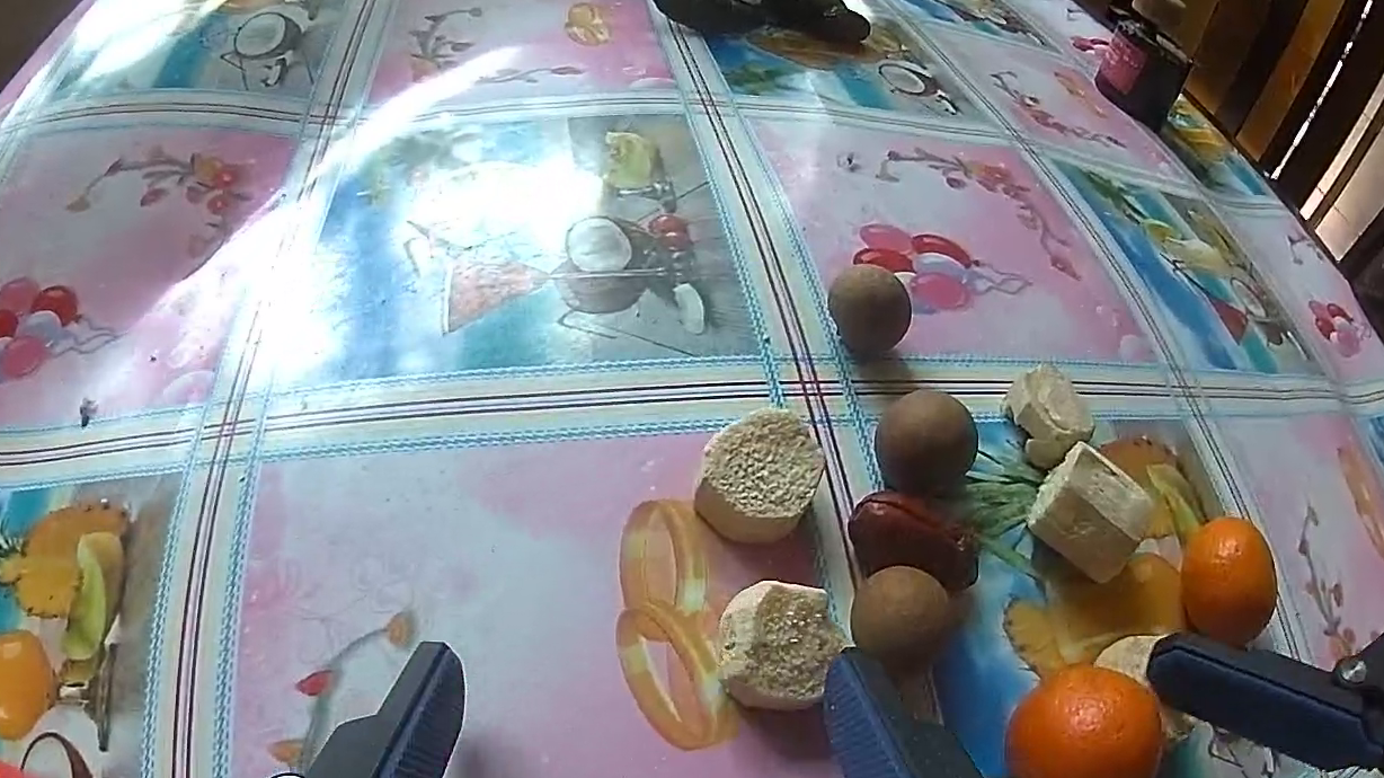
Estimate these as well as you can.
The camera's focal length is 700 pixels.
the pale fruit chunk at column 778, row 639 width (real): 2.4 cm
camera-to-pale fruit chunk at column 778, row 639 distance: 12.4 cm
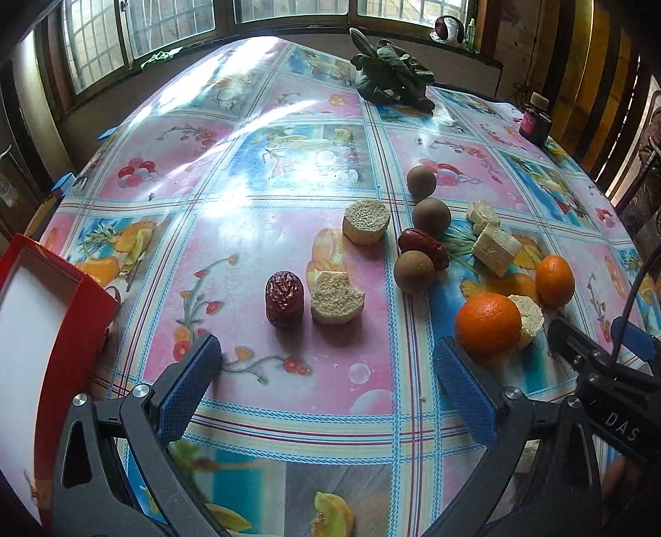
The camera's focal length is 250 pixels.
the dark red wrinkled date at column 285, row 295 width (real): 1.8 cm
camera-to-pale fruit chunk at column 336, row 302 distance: 11.3 cm
